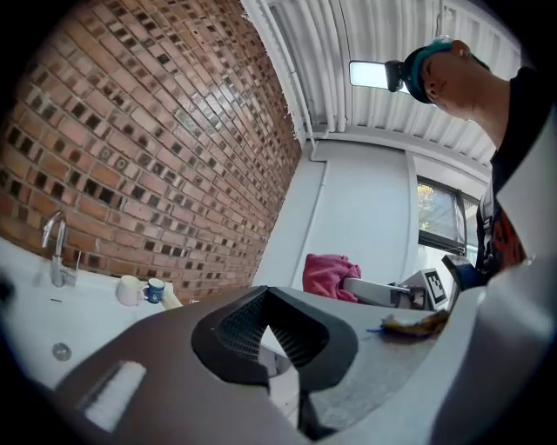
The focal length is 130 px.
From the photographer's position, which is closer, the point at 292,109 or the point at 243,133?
the point at 243,133

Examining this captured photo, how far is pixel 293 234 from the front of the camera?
4.329 ft

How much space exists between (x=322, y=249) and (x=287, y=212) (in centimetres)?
53.3

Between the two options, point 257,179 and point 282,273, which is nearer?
point 257,179

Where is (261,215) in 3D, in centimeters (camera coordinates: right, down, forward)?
(-16.8, -4.9, 116.9)

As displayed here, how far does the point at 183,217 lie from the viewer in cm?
55.8

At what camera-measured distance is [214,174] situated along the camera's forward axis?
2.158ft

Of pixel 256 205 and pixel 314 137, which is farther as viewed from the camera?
pixel 314 137

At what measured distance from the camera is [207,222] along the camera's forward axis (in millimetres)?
694

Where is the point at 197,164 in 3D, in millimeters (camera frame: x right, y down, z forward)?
(-405, -278, 553)

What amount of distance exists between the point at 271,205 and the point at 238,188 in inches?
19.12

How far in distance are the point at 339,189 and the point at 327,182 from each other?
0.520 feet

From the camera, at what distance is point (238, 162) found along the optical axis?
2.557 ft

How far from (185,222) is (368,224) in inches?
54.90

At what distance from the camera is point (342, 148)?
1.466 m

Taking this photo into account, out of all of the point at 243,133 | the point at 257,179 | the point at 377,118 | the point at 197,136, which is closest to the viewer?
the point at 197,136

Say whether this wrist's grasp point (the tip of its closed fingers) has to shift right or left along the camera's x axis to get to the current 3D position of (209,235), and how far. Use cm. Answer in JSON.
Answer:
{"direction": "left", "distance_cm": 42.6}

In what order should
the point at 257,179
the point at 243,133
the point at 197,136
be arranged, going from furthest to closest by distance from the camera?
1. the point at 257,179
2. the point at 243,133
3. the point at 197,136

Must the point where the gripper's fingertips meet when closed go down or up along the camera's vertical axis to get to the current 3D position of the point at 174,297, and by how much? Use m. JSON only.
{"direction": "down", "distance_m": 0.308}

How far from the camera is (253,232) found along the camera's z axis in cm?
111.7

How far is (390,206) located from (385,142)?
822 mm

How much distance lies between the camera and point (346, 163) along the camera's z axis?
4.512ft

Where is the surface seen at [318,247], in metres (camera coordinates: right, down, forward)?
(0.353, 0.241, 1.191)

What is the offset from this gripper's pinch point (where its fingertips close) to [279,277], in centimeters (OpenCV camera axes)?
(-1.2, 48.9, 109.9)

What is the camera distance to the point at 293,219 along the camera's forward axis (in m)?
1.375

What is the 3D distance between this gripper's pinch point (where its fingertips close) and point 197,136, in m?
0.728

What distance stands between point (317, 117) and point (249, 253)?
188.6 centimetres
